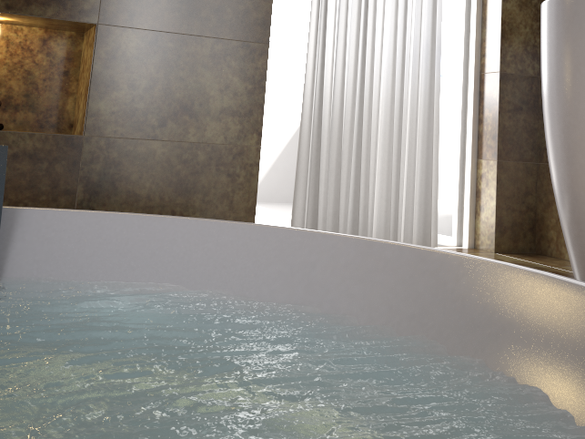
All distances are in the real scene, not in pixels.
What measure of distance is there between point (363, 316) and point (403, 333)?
0.10 m

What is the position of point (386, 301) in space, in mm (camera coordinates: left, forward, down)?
(-160, 1410, 135)

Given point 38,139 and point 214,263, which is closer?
point 214,263

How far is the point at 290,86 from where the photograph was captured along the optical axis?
17.8 ft

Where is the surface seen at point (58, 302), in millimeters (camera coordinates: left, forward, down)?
(385, 1422, 128)

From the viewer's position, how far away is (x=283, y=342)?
1257mm

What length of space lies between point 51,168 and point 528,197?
6.01 ft

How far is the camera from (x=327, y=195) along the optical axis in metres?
2.82

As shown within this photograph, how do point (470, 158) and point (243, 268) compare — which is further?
point (470, 158)

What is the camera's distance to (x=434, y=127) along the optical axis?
3005 mm

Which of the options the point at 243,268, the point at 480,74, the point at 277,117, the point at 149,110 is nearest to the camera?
the point at 243,268

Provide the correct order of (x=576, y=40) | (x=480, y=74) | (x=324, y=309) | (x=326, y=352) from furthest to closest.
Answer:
1. (x=480, y=74)
2. (x=576, y=40)
3. (x=324, y=309)
4. (x=326, y=352)

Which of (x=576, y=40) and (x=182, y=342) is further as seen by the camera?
(x=576, y=40)

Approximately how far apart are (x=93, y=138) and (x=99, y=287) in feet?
3.52

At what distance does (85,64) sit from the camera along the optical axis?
2.68 m

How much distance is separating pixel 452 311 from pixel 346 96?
1628 millimetres

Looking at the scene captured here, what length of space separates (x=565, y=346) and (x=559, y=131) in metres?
1.55

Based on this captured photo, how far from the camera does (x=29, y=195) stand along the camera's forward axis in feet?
8.25

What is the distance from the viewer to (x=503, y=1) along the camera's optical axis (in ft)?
10.1

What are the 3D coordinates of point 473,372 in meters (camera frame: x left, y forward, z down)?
(-0.25, 1.16, 0.20)

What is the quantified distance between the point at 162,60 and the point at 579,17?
4.48ft

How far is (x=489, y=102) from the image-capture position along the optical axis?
10.5 feet

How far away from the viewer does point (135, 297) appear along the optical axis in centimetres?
149
